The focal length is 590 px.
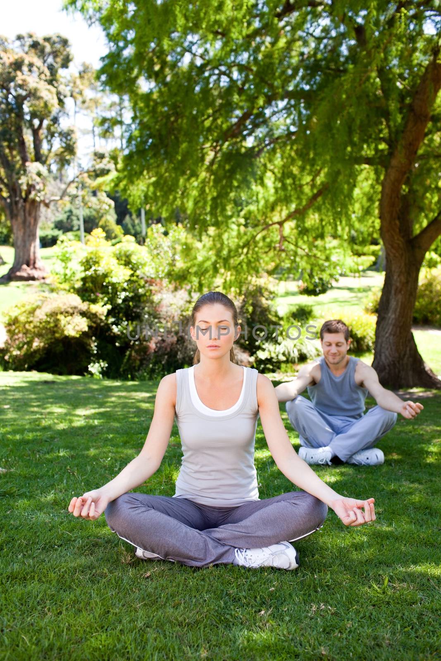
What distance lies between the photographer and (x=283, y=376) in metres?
12.5

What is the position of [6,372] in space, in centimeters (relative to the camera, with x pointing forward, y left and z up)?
(1219, 442, -87)

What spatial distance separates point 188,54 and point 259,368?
7140 millimetres

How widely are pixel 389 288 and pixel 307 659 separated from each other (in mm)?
8143

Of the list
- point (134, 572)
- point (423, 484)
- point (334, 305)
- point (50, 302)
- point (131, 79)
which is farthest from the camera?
point (334, 305)

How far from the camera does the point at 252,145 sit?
9.50 meters

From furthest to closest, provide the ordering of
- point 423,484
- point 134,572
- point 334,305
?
point 334,305 > point 423,484 > point 134,572

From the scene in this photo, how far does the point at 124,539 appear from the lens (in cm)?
272

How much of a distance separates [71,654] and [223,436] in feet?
3.78

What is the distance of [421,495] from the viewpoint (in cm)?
386

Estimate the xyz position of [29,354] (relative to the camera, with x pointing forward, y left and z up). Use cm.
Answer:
(1279, 414, -53)

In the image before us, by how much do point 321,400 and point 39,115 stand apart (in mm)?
24569

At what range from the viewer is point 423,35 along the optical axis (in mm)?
7004

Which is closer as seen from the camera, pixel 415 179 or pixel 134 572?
pixel 134 572

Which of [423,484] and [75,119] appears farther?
[75,119]

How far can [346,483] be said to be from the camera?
13.5 ft

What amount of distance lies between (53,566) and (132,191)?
767 cm

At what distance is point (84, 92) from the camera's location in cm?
2769

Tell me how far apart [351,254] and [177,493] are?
27.9 feet

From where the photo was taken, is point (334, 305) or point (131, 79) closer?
point (131, 79)

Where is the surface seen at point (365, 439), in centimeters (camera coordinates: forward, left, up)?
(464, -115, -86)

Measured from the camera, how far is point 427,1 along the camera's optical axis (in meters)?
7.01

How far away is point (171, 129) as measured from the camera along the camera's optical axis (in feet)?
28.5
